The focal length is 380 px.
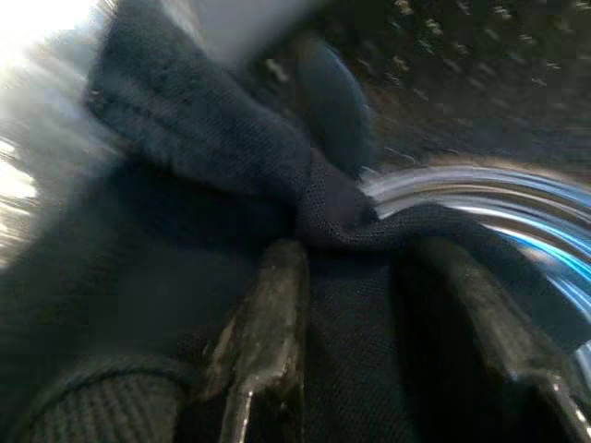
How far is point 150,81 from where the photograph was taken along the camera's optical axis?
8.3cm

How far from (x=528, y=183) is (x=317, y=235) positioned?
460 millimetres

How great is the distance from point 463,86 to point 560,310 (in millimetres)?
381

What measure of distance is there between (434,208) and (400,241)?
14 mm

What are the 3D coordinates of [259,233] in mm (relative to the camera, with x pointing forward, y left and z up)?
(96, 10, -4)

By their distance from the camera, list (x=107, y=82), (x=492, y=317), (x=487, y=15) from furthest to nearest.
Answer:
(x=487, y=15) → (x=107, y=82) → (x=492, y=317)

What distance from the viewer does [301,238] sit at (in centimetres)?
9.8

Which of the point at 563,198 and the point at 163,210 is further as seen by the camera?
the point at 563,198

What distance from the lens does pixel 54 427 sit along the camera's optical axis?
0.059 metres

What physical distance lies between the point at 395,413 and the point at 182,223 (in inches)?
2.78

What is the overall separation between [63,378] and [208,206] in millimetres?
51

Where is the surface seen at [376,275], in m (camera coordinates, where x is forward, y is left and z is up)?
(0.100, -0.021, -0.016)

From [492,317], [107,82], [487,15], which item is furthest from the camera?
[487,15]

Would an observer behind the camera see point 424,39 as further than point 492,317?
Yes

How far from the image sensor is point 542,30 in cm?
37.8

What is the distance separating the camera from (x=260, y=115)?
89 millimetres

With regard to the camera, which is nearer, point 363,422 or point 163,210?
point 363,422

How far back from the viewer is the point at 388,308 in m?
0.094

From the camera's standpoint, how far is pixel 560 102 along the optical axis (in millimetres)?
404

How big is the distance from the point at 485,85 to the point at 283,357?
43.4cm

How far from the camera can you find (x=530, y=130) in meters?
0.426

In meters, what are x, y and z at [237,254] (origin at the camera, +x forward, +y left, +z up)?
(0.092, 0.014, -0.009)

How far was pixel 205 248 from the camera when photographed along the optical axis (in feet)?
0.327
